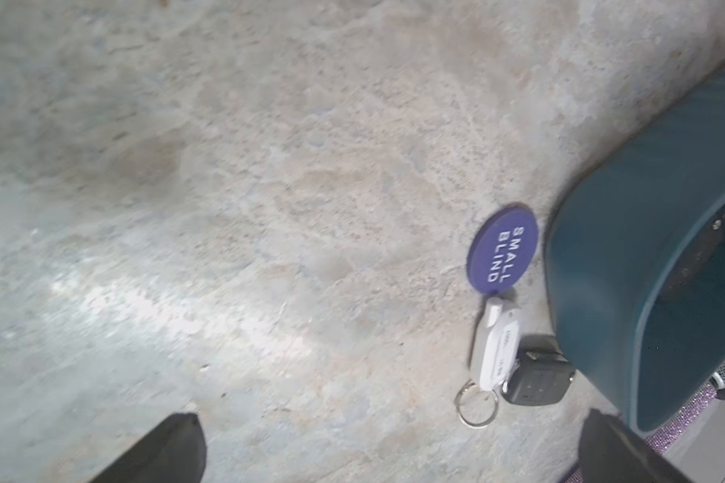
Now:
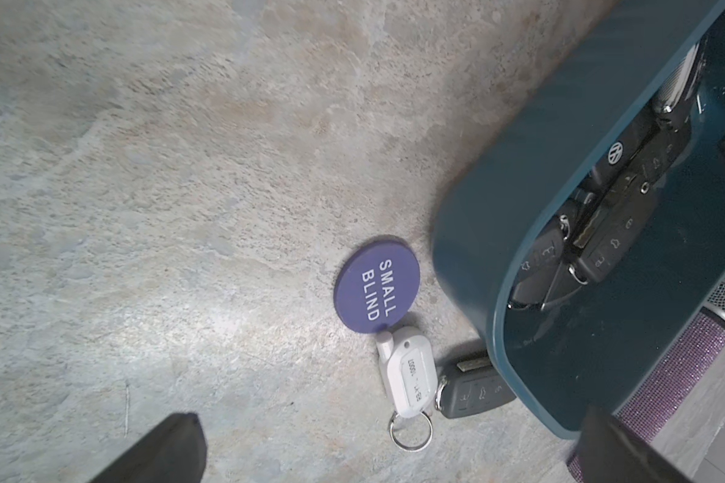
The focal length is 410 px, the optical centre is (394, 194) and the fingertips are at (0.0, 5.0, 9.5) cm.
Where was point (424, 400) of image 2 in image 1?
[501, 376]
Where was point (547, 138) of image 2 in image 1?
[693, 151]
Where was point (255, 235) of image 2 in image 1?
[443, 161]
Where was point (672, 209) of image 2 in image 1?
[722, 257]
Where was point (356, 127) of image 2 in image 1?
[543, 93]
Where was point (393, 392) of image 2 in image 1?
[482, 359]
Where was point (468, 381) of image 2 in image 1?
[537, 370]
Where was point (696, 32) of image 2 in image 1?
out of view
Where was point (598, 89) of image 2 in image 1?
out of view
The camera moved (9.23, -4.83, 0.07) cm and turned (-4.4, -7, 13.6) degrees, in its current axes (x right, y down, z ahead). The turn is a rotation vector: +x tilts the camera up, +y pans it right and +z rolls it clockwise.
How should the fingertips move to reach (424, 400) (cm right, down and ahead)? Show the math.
Same point in image 1: (501, 376)
Lens distortion: small
Corrected for the turn = (501, 376) rotated by (4.4, 7, -13.6) degrees = (590, 311)
Disparity in x = 590 - 424 = 166 px
Pixels from centre = 590 - 394 = 196 px
Depth = (focal length * move right - pixels from centre * move ahead) / disparity = (410 * 9.23 - 196 * 0.07) / 166 = (3784.3 - 13.72) / 166 = 3770.58 / 166 = 22.7 cm
Right of the camera: about 1.7 cm
Down from the camera: about 10.6 cm
From the fingertips = (right, down, depth) - fingertips = (1.7, 10.6, 22.7) - (0.0, 5.0, 9.5) = (1.7, 5.6, 13.2) cm
If I closed now, would that point be between the fingertips? no
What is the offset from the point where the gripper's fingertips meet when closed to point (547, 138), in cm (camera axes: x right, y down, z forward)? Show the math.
Same point in image 1: (693, 151)
Lens distortion: small
Corrected for the turn = (693, 151) rotated by (4.4, 7, -13.6) degrees = (758, 28)
Disparity in x = 758 - 547 = 211 px
Pixels from centre = 758 - 394 = 364 px
Depth = (focal length * move right - pixels from centre * move ahead) / disparity = (410 * 9.23 - 364 * 0.07) / 211 = (3784.3 - 25.48) / 211 = 3758.82 / 211 = 17.8 cm
Right of the camera = (x - centre x) * depth / focal length = (547 - 394) * 17.8 / 410 = 6.6 cm
Down from the camera = (y - centre y) * depth / focal length = (138 - 194) * 17.8 / 410 = -2.4 cm
From the fingertips = (right, down, depth) - fingertips = (6.6, -2.4, 17.8) - (0.0, 5.0, 9.5) = (6.6, -7.4, 8.3) cm
If I closed now, would that point be between the fingertips? no
